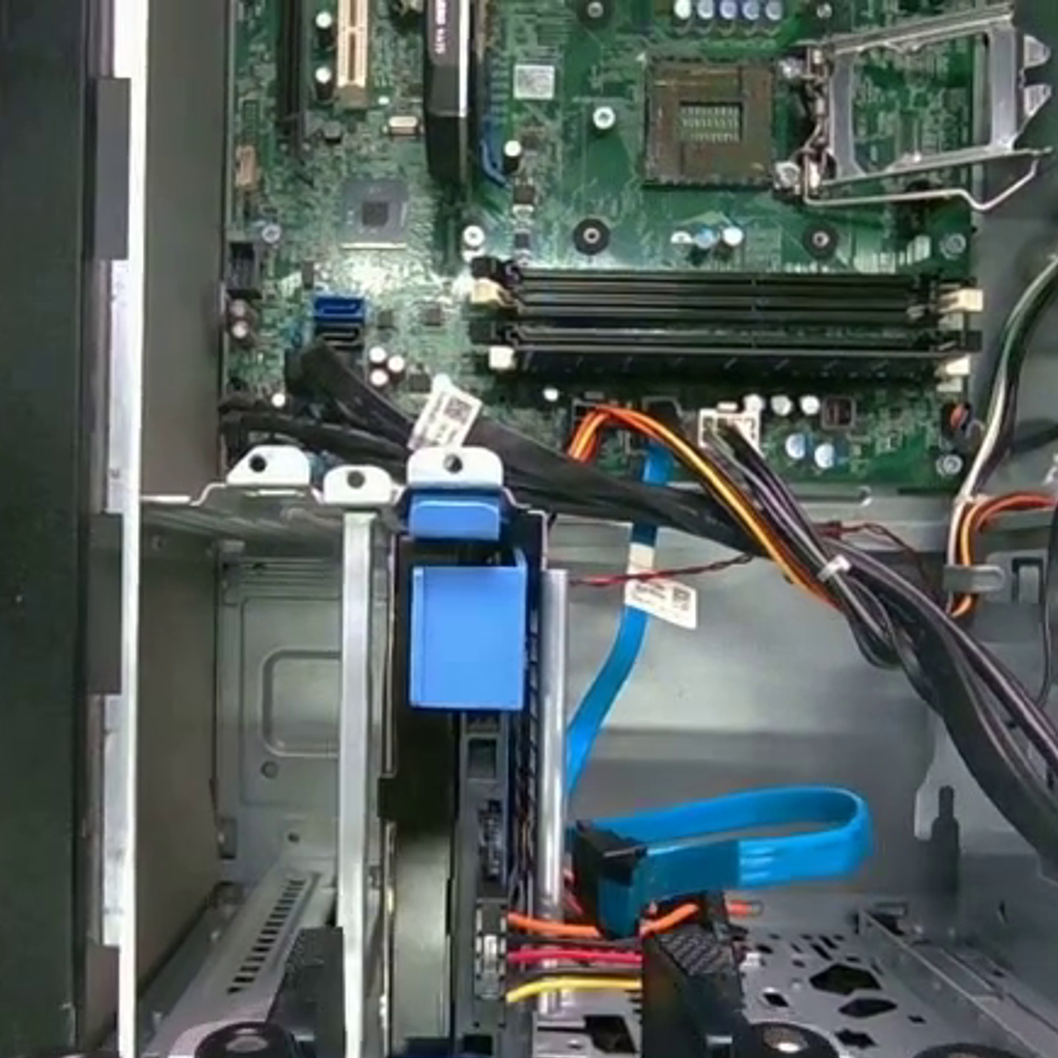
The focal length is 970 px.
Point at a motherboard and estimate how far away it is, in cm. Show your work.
Position in the image: (533, 205)
Edge pixels: (230, 239), (969, 246)
Span in pixels = √((969 - 230)² + (246 - 239)²) = 739 px
Actual span ≈ 24.4 cm
Distance = focal length · actual span / span in pixels = 970 · 24.4 / 739 = 32.0 cm
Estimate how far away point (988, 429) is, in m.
0.31
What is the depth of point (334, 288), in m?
0.32
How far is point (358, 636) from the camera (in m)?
0.18
